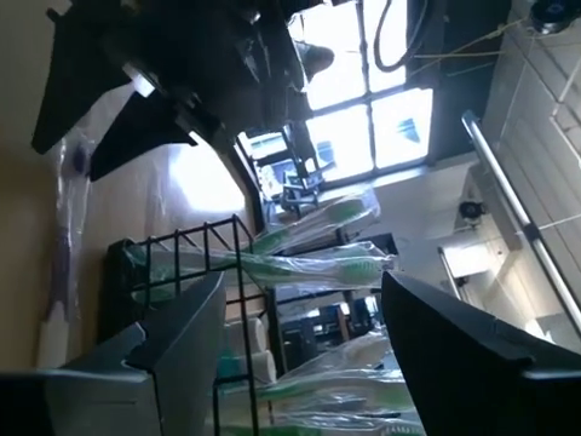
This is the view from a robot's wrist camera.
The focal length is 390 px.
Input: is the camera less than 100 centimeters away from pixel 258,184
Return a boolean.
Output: true
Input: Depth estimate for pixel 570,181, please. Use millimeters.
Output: 3581 millimeters
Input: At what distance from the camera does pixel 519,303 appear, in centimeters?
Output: 433.2 centimeters
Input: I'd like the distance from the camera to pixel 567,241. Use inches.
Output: 149.6 inches
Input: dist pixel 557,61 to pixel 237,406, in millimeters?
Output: 4265 millimeters
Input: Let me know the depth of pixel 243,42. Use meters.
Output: 0.209 meters
